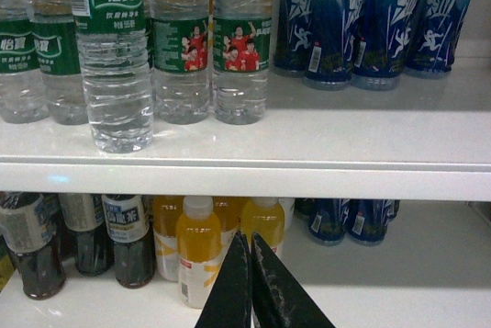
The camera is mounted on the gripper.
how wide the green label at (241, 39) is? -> 0.058 meters
